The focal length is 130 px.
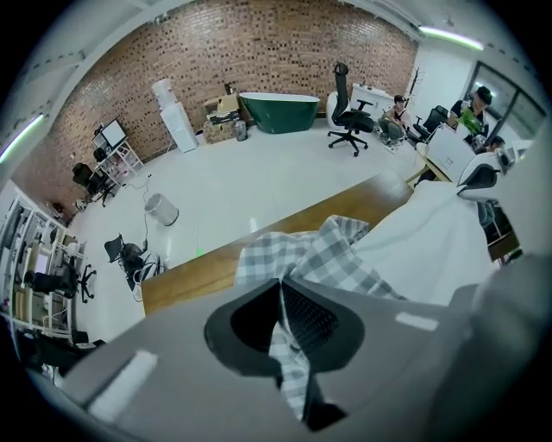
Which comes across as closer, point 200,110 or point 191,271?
point 191,271

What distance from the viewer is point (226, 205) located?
4.210ft

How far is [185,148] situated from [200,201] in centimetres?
135.1

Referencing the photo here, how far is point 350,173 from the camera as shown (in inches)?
56.31

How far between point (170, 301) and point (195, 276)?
0.334 feet

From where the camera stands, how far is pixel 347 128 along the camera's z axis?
1.461 metres

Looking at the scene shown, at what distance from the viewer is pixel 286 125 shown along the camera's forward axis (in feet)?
6.110

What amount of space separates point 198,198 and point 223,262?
1.344 metres

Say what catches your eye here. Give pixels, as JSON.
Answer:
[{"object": "checked cloth", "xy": [320, 254]}]

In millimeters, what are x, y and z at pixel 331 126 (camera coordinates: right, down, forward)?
(1024, -1696, 2058)

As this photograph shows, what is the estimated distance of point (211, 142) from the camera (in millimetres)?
1933

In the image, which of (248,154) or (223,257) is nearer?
(223,257)

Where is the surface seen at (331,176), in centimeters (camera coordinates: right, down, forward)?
(63.3, -46.6, 141.4)

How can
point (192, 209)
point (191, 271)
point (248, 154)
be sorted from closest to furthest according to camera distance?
point (191, 271)
point (192, 209)
point (248, 154)

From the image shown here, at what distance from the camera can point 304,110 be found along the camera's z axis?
5.554ft

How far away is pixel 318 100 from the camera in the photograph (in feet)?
5.390

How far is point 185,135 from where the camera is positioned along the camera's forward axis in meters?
1.679

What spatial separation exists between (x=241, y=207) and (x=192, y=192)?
2.328 feet
